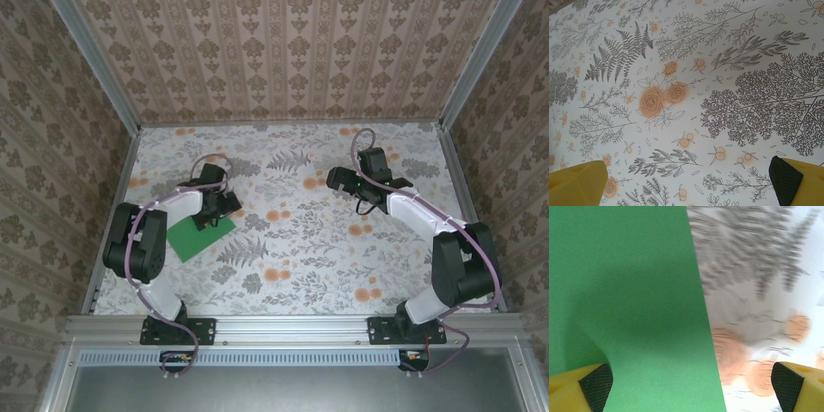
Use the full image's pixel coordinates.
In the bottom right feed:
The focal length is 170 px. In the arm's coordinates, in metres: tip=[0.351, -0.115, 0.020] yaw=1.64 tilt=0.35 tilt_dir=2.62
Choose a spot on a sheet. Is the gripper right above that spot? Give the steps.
Sheet: pixel (626, 304)
Spot straight below the gripper: (688, 364)
Offset right in the picture ~ -0.033 m
Offset up in the picture ~ 0.037 m
Picture right, in the arm's axes = (cos(yaw), sin(yaw)) = (cos(1.64), sin(1.64)) = (-0.069, 0.998)
Picture up, in the arm's axes = (-sin(yaw), cos(yaw)) = (-0.998, -0.069)
Move = offset right * picture right + offset up * picture up = -0.033 * (-0.069, 0.998) + 0.037 * (-0.998, -0.069) = (-0.035, -0.035) m
Goal = tip + move = (0.351, -0.115) + (-0.035, -0.035) = (0.316, -0.150) m
Length of the move = sqrt((-0.035)**2 + (-0.035)**2) = 0.049 m
Lined up (within 0.02 m)? 0.049 >= 0.02, so no
